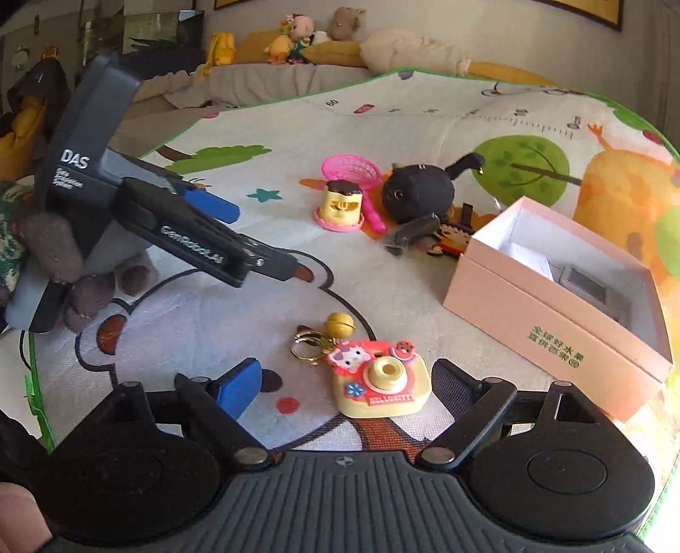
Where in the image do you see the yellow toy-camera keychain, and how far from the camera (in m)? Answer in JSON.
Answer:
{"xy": [378, 383], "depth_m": 0.164}

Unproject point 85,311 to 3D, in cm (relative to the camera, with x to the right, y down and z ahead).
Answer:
(-16.9, 1.6, 15.6)

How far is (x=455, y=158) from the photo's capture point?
477mm

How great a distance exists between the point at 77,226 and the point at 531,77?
46.56 inches

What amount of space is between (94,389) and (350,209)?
29.1 cm

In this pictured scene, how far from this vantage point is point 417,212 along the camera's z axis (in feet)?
1.130

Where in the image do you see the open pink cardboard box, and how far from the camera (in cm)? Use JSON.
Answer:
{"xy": [548, 293], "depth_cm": 19.2}

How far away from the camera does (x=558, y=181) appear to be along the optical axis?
361 millimetres

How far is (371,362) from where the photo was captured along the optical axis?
0.173m

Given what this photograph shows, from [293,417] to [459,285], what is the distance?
0.523ft

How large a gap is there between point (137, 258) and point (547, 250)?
430mm

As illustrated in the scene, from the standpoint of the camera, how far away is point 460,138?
1.564 ft

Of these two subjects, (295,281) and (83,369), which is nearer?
(83,369)

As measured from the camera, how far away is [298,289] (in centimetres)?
25.7

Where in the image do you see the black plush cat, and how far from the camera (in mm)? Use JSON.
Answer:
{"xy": [417, 191], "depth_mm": 335}

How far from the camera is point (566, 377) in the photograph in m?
0.197

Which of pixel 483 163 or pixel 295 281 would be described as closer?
pixel 295 281

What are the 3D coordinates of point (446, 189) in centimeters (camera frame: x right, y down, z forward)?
(12.0, -11.4, 34.9)

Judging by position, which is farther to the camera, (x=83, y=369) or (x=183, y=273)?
(x=183, y=273)

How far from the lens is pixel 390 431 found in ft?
0.549
